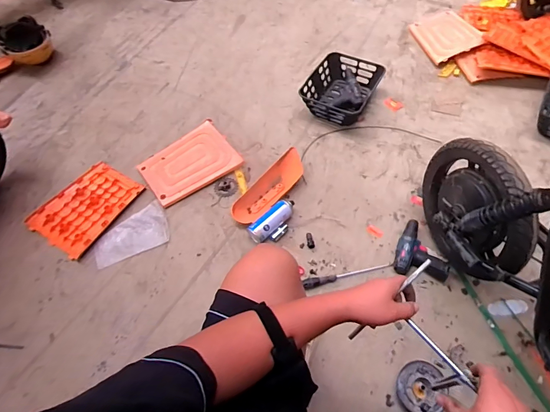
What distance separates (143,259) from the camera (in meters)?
1.201

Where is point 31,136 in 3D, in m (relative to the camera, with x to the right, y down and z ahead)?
(-0.939, -0.269, 1.464)

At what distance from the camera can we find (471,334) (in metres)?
1.002

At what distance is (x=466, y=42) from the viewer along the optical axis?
163.9 cm

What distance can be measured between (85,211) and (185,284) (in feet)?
1.511

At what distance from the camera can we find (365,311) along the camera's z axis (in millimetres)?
518

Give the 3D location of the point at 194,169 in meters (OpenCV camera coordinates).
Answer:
(-0.302, -0.140, 1.382)

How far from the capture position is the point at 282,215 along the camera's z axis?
47.22 inches

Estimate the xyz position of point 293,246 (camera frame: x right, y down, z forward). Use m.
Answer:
(0.066, 0.136, 1.198)

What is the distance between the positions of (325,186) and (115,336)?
32.51 inches

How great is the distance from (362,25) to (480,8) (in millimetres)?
681

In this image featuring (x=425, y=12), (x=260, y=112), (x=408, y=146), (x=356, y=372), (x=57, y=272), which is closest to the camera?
(x=356, y=372)

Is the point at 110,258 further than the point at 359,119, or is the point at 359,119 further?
the point at 359,119

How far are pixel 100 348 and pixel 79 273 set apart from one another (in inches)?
9.88

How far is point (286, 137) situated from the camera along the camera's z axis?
1.464 meters

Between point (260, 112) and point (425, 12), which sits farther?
point (425, 12)

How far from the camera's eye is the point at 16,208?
129.9cm

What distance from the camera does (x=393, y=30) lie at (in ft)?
6.129

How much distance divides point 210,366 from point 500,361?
90.2 cm

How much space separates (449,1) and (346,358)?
204.9 centimetres

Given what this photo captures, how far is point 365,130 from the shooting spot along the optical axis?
4.851 feet

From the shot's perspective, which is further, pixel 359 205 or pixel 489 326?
pixel 359 205

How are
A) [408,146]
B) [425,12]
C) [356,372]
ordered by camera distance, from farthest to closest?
[425,12]
[408,146]
[356,372]
